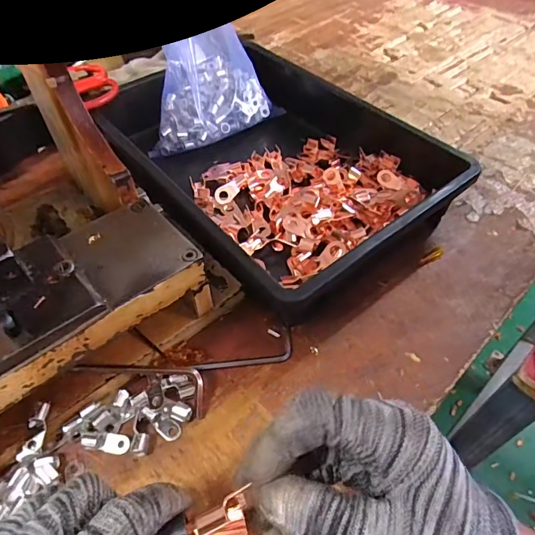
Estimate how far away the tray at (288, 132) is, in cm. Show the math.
Edges: (153, 74), (358, 271)
Physical size ≈ 31.3 cm
Apparent size = √((358 - 153)² + (271 - 74)²) = 284 px
Focal length ≈ 420 px
Distance from the camera = focal length × physical size / apparent size = 420 × 31.3 / 284 = 46.3 cm
